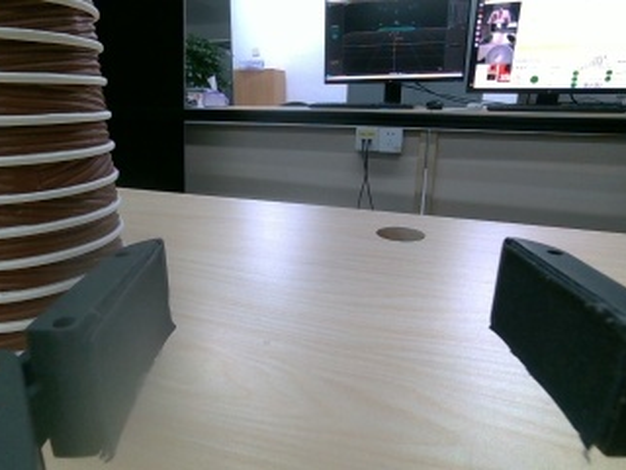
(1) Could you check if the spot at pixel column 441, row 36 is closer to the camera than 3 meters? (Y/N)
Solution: Y
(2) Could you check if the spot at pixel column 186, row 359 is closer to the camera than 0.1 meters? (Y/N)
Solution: N
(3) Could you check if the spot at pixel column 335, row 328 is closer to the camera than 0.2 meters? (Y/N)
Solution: N
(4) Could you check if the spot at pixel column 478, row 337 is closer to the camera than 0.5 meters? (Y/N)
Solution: Y
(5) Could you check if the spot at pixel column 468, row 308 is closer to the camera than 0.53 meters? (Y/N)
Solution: Y
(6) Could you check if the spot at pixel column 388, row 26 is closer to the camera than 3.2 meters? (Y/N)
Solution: Y
